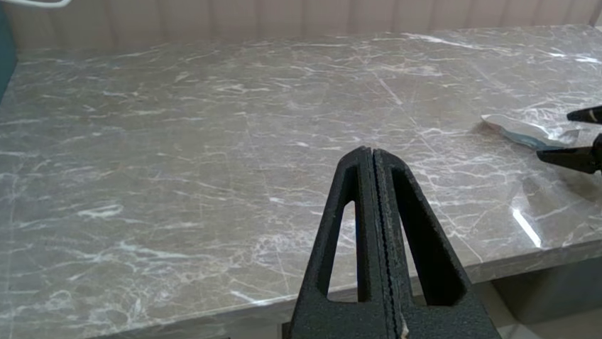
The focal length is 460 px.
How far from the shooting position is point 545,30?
88.4cm

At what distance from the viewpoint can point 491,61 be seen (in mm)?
768

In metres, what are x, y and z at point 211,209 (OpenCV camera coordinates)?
(-0.091, 0.041, 0.478)

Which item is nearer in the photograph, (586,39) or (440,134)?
(440,134)

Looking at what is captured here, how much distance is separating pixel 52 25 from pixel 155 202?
394 mm

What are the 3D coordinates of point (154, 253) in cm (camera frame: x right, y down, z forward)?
(-13.5, 7.8, 43.1)

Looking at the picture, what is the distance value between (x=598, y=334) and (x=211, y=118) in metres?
0.834

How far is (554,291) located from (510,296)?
0.354 feet

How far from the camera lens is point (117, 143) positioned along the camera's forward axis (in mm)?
555

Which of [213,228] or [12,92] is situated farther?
[12,92]

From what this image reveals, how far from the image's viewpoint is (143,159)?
0.535 metres

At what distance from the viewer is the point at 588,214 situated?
493 millimetres

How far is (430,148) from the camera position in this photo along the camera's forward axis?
1.887 feet

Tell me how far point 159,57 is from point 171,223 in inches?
13.84

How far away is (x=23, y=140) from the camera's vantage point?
55.1 cm

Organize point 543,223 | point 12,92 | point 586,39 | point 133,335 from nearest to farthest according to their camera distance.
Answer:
point 133,335 → point 543,223 → point 12,92 → point 586,39

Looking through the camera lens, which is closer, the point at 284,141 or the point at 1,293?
the point at 1,293

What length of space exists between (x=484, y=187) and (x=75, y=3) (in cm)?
62.0

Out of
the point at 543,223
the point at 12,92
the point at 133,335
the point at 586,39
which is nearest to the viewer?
the point at 133,335

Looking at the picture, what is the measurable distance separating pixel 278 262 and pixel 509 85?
49.6 cm

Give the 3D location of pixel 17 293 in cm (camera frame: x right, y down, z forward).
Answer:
(-23.5, 10.3, 39.2)

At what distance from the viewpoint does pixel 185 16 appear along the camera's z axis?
740mm

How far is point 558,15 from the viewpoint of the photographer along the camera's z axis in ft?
2.923
